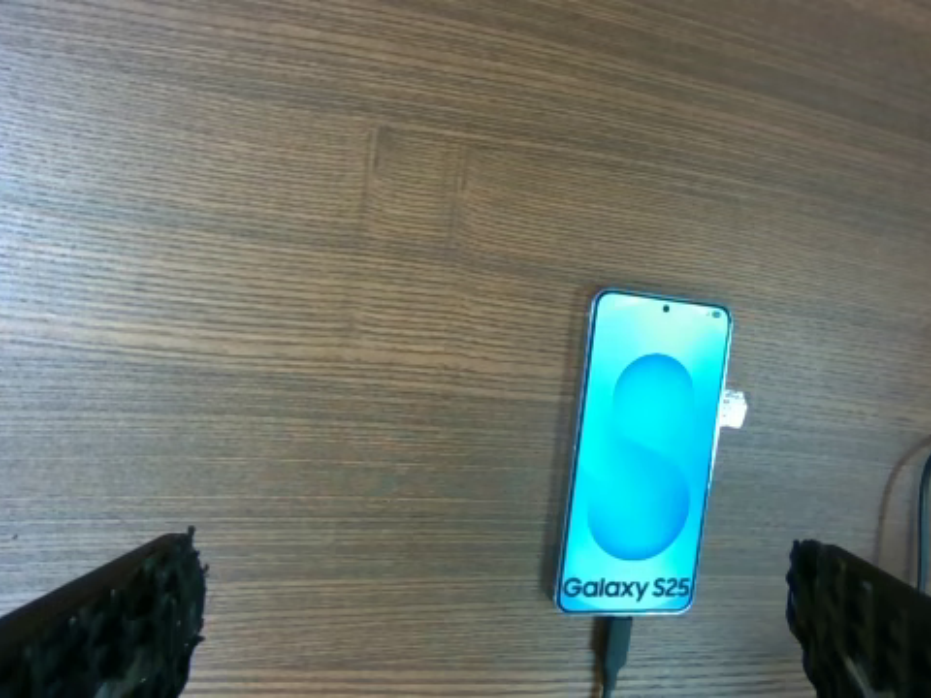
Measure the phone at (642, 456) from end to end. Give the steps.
Real size ~ 14.4 cm
Opposite edges: (622, 613), (664, 298)
Size in pixels = sqrt((664 - 622)**2 + (613 - 298)**2) = 318 px
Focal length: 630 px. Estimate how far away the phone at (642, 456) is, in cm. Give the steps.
Distance from the camera = focal length * real size / size in pixels = 630 * 14.4 / 318 = 28.5 cm
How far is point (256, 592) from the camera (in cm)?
24.9
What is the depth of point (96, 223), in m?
0.23
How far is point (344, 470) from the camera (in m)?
0.26
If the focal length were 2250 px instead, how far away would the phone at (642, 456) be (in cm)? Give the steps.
Distance from the camera = focal length * real size / size in pixels = 2250 * 14.4 / 318 = 101.9 cm
